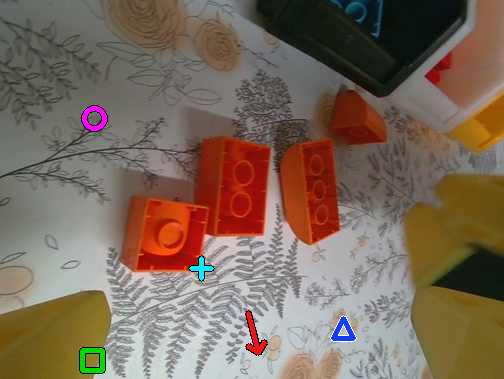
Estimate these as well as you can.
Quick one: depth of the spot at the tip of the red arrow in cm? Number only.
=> 19.7
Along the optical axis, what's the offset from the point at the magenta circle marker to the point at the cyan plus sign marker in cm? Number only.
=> 3.7
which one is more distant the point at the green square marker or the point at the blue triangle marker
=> point at the blue triangle marker
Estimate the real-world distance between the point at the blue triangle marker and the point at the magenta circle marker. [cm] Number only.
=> 24.3
